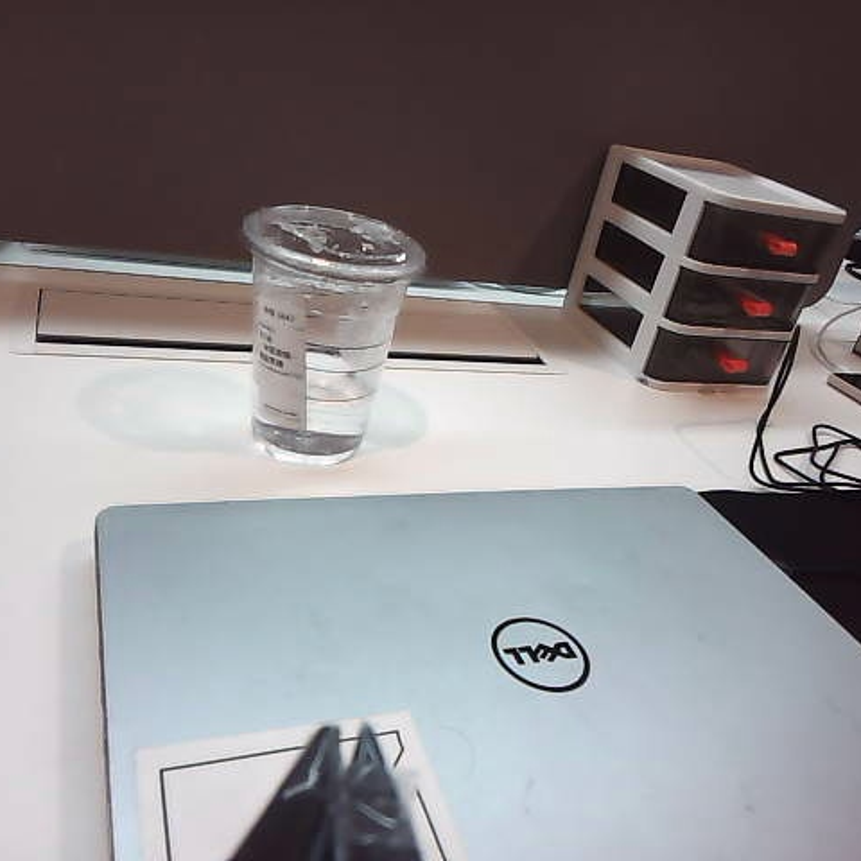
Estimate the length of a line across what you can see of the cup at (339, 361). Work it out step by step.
True span ≈ 13.7 cm
Edges: (331, 208), (344, 457)
Span in the image = √((344 − 331)² + (457 − 208)²) = 249 px
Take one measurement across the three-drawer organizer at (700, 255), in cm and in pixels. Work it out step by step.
True span ≈ 19.3 cm
Edges: (585, 233), (797, 316)
Span in the image = √((797 − 585)² + (316 − 233)²) = 228 px
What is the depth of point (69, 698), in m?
0.284
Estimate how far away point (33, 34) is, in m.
0.536
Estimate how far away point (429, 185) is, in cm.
68.0
